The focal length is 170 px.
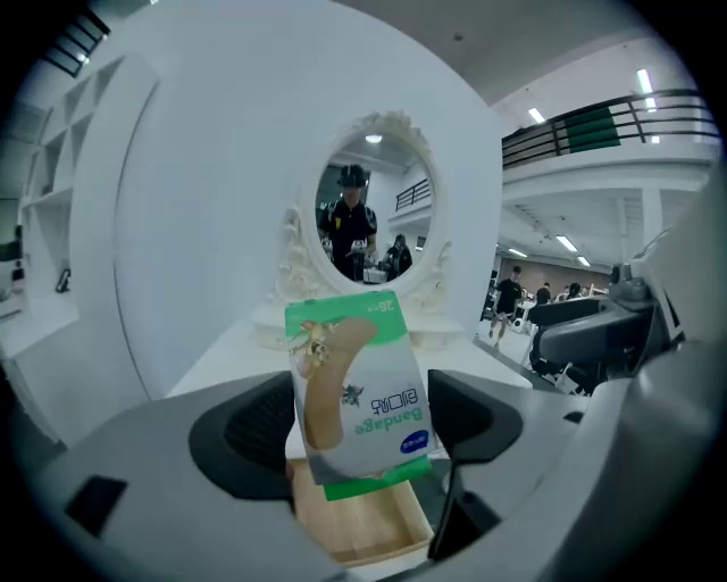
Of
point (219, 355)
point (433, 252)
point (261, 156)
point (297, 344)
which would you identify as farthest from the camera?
point (433, 252)

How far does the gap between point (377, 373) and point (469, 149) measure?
105.0 centimetres

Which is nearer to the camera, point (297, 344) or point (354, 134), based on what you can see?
point (297, 344)

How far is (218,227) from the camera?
1.617ft

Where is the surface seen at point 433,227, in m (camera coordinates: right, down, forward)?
(0.297, -0.255, 0.670)

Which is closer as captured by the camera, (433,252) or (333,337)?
(333,337)

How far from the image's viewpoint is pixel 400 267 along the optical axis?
688mm

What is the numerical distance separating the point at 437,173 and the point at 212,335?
115.5 centimetres

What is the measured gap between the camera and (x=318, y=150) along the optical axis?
0.495 metres

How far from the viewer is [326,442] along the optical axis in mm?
78

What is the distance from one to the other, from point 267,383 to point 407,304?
657mm

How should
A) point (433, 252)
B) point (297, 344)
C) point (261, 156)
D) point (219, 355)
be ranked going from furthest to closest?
point (433, 252) → point (261, 156) → point (219, 355) → point (297, 344)

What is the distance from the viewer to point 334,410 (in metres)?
0.085

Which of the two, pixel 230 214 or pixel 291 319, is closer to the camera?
pixel 291 319

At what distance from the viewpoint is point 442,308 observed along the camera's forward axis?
746mm

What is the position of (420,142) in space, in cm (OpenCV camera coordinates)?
(22.8, -57.2, 53.5)

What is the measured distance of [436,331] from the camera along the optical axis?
0.608m

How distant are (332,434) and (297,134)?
773 millimetres

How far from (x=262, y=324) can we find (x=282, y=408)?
448 millimetres

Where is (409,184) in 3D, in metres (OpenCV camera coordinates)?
(0.189, -0.420, 0.620)

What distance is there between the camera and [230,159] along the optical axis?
439 millimetres

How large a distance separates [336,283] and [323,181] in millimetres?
364

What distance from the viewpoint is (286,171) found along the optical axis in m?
0.498
